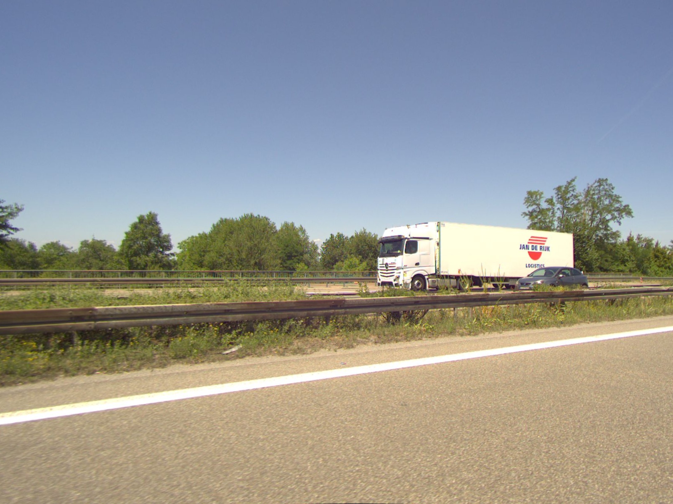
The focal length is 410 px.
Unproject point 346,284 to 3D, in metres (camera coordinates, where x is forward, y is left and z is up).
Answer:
(28.58, -0.71, -2.14)

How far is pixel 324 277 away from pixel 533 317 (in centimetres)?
1944

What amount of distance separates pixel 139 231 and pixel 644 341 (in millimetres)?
80423

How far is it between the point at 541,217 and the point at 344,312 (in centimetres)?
5420

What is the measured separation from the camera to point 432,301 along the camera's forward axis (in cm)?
896

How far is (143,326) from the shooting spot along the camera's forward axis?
20.6 feet

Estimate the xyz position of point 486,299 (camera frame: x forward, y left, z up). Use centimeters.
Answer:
(983, -363, -110)

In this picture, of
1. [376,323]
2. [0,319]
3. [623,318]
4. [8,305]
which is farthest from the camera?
[623,318]

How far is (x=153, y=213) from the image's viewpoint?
80.4 metres

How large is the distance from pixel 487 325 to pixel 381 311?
7.65ft

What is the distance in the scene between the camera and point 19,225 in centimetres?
2468

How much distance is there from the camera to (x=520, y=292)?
34.3 ft

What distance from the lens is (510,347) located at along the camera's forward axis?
22.2 ft

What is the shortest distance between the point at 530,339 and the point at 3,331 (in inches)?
314

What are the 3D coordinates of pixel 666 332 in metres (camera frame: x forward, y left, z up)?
(8.43, -7.00, -1.65)

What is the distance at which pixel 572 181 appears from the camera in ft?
179

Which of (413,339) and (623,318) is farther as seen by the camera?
(623,318)

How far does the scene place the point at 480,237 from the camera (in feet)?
85.5

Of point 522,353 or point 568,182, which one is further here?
point 568,182

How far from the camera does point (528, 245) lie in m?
28.3

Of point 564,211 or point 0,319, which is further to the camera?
point 564,211

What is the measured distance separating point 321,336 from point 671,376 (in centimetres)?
507

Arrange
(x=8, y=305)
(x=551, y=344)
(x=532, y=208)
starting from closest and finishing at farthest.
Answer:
(x=8, y=305)
(x=551, y=344)
(x=532, y=208)
